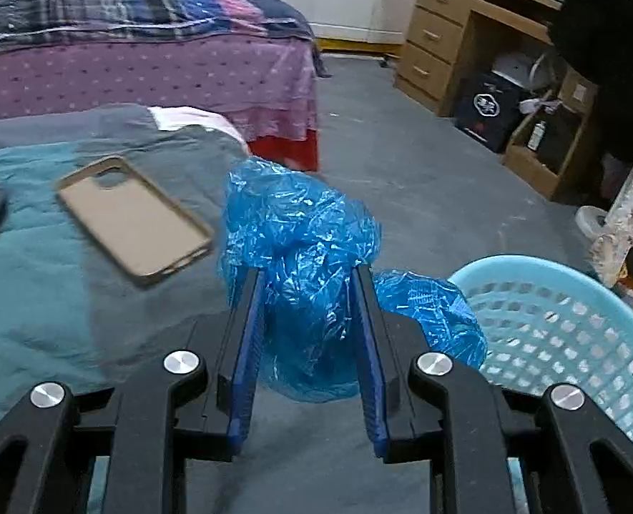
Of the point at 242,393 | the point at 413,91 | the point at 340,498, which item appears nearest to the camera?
the point at 242,393

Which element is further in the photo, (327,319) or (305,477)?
(305,477)

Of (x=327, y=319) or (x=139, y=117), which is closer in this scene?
(x=327, y=319)

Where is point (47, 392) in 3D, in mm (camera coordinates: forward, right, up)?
(67, -47, -27)

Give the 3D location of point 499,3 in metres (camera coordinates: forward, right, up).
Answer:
(1.595, 0.830, 1.080)

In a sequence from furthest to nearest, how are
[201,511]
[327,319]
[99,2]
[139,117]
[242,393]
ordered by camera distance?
[99,2] → [139,117] → [201,511] → [327,319] → [242,393]

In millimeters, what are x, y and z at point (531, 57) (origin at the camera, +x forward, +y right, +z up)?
(1720, 1010, 877)

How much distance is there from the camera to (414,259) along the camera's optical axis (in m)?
1.167

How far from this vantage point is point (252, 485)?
206mm

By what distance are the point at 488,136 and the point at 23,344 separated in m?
1.954

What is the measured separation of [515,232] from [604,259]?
32.4 centimetres

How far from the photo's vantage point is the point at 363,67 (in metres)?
2.380

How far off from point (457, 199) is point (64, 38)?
1265mm

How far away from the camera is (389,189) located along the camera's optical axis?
1.417 metres

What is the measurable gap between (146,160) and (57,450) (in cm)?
36.7

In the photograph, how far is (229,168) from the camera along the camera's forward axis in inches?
15.89

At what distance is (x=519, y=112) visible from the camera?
1.706m

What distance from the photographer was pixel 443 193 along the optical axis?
146.0cm

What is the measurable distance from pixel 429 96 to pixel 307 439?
81.98 inches

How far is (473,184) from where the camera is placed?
5.104 ft

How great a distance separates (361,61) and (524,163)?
1.272 m

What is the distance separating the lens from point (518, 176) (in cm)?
168.4
